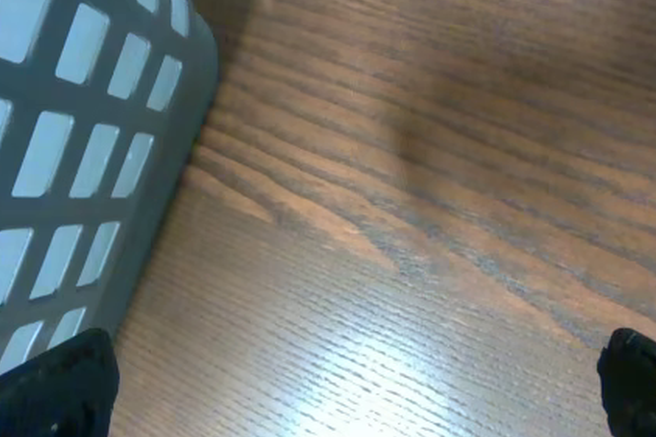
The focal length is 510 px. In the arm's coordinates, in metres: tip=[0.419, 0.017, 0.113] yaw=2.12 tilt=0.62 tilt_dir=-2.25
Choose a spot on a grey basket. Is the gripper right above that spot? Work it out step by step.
Grey basket: pixel (33, 45)
Spot straight below the gripper: (414, 297)
Offset right in the image ≈ -0.079 m
Offset up in the image ≈ 0.068 m
Image right, in the arm's axes = (cos(yaw), sin(yaw)) = (cos(2.12), sin(2.12)) = (-0.522, 0.853)
Image up, in the arm's axes = (-sin(yaw), cos(yaw)) = (-0.853, -0.522)
Move = offset right × image right + offset up × image up = -0.079 × (-0.522, 0.853) + 0.068 × (-0.853, -0.522) = (-0.017, -0.103) m
Target = tip + move = (0.419, 0.017) + (-0.017, -0.103) = (0.402, -0.086) m
Length of the move = √((-0.017)² + (-0.103)²) = 0.104 m
Lined up (within 0.02 m)? 0.104 ≥ 0.02, so no
